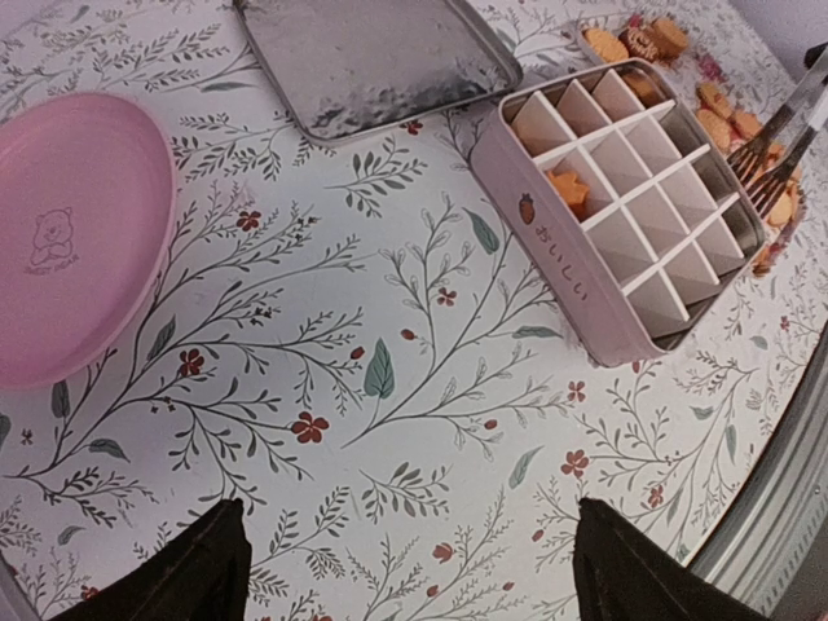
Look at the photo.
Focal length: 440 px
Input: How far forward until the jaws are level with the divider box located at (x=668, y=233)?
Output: Roughly 195 millimeters ahead of the tips.
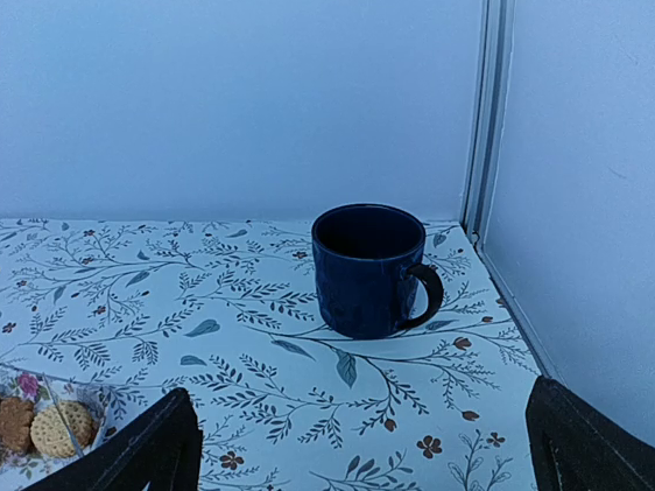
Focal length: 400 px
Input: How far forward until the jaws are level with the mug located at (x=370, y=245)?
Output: Roughly 245 millimeters ahead of the tips.
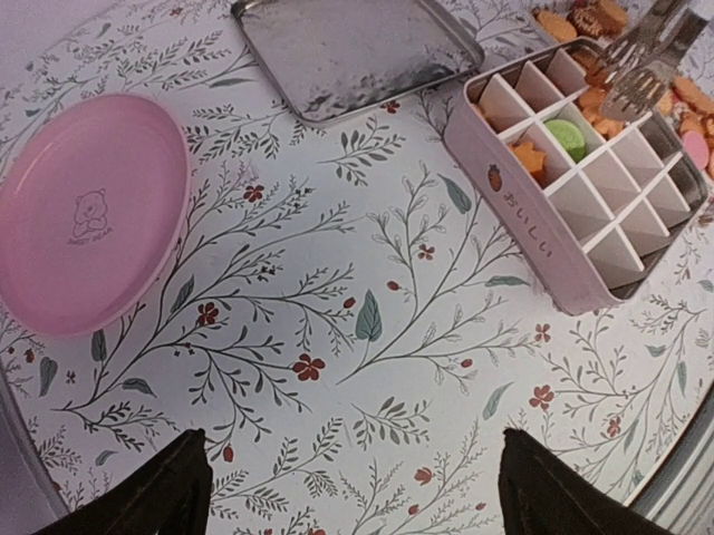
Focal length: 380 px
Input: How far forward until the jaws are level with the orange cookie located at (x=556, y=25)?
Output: Roughly 327 millimeters ahead of the tips.
